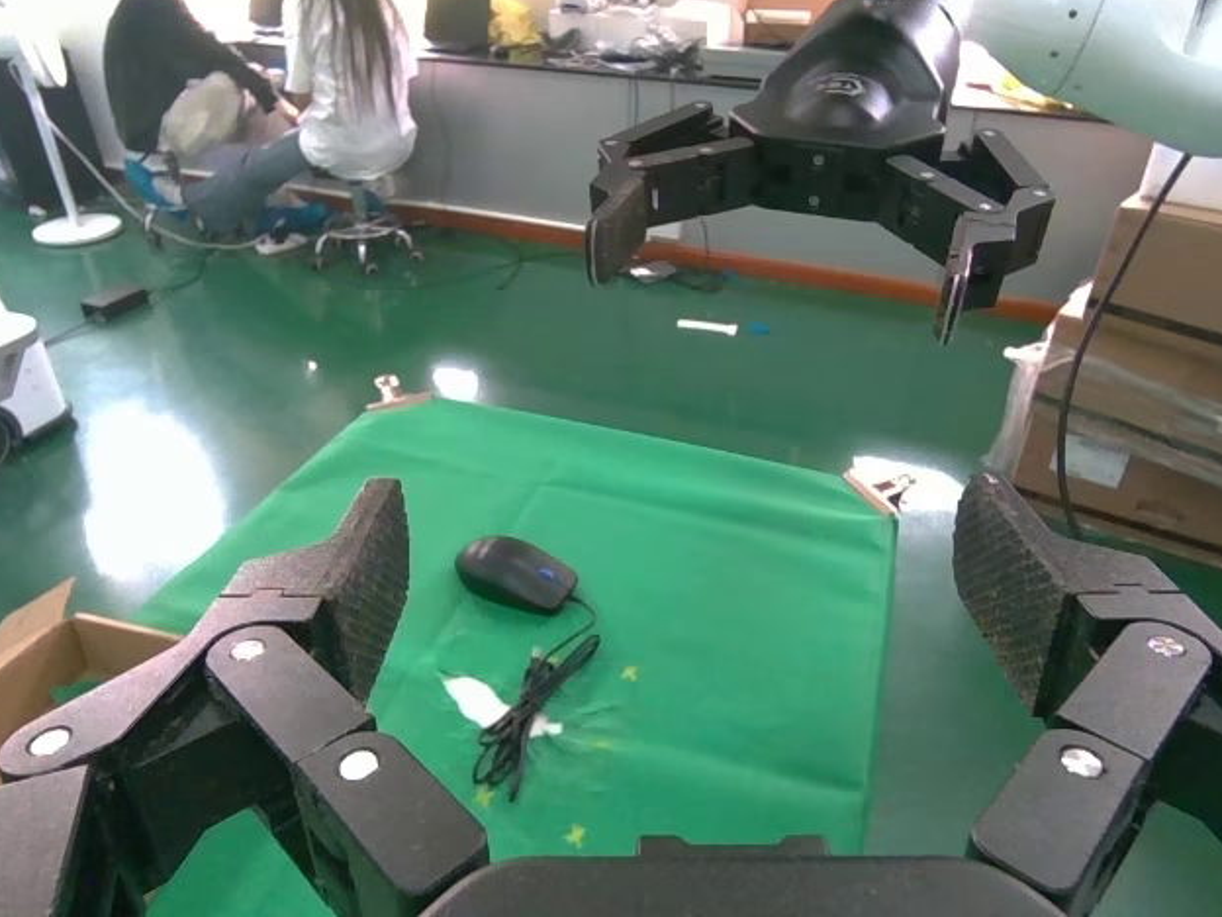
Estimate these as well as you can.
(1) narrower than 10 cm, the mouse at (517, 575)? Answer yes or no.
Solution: yes
